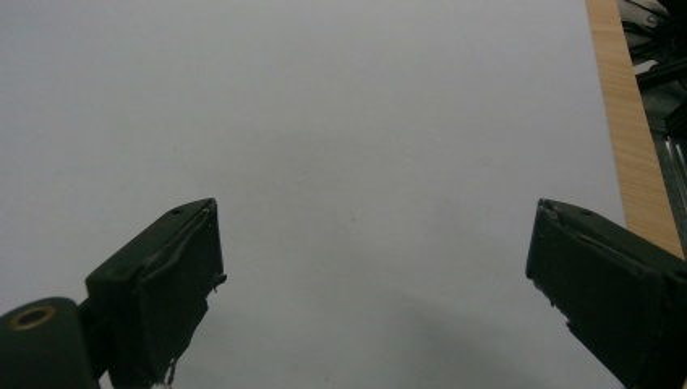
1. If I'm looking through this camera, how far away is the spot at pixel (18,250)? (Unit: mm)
136
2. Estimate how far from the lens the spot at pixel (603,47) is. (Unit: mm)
266
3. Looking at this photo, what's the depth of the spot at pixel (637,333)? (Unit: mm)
64
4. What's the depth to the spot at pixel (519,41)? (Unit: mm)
236
